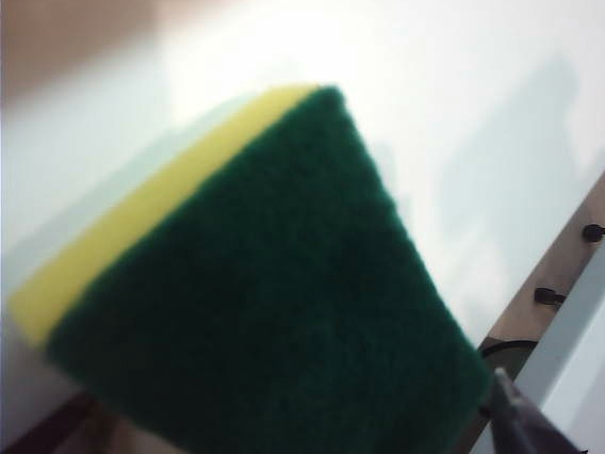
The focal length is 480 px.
<question>Is the sponge at (249,307) located on the left relative to the gripper in this image?</question>
<answer>Yes</answer>
<question>How far does the hand need to go straight ahead to be even with the sponge at (249,307) (centimetres)? A rough figure will do.</question>
<answer>Still 1 cm.</answer>
